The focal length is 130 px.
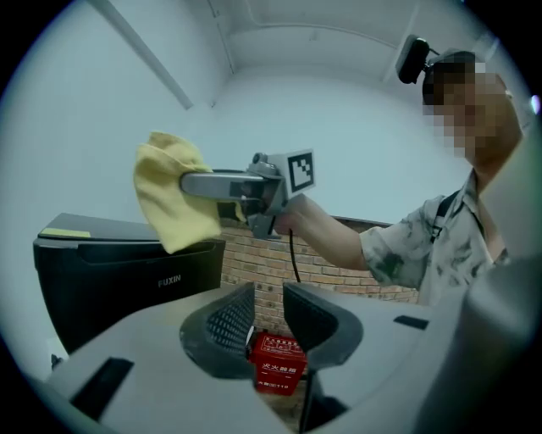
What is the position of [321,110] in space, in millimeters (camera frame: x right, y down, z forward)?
(389, -824, 777)

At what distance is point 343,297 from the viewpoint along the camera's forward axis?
0.069 m

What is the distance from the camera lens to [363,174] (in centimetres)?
69.3

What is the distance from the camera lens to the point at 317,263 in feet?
2.636

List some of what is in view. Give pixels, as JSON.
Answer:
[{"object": "red printed box", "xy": [277, 366]}]

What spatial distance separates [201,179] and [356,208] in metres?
0.809

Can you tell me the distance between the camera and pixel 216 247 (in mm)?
349

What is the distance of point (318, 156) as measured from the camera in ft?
2.432

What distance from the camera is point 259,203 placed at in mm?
181

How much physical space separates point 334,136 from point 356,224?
625 millimetres

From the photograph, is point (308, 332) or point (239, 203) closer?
point (308, 332)

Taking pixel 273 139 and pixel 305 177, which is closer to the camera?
pixel 305 177

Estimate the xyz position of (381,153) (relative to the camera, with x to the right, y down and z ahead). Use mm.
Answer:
(792, -463, 688)

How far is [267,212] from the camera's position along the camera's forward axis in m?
0.181

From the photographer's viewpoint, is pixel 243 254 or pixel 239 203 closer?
pixel 239 203

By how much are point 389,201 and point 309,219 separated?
32.60 inches

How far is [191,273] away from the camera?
255mm

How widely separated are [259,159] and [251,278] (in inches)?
33.29
